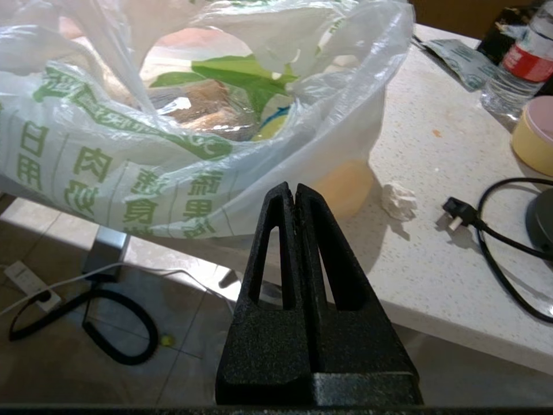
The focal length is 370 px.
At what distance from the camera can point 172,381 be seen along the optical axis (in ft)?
3.350

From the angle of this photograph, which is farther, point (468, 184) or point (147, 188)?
point (468, 184)

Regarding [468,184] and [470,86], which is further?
[470,86]

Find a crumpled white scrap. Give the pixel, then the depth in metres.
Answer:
(398, 200), 0.428 metres

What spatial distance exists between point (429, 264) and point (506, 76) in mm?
350

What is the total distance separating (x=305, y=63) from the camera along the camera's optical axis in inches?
16.89

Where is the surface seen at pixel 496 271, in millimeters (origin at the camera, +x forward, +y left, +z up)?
(394, -229, -66)

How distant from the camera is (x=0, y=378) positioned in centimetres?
97.6

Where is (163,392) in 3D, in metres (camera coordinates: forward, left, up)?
(0.999, 0.311, -0.508)

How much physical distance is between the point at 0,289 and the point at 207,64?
1.139m

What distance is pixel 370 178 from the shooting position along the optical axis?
41.0 centimetres

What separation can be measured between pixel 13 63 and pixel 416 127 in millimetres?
491

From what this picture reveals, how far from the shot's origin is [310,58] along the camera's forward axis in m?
0.425

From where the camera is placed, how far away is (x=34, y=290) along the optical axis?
44.51 inches

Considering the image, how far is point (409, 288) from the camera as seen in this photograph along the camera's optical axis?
1.222ft

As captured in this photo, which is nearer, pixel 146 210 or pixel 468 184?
pixel 146 210

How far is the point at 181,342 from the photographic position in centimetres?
109.5

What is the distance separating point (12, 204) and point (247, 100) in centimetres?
131.4
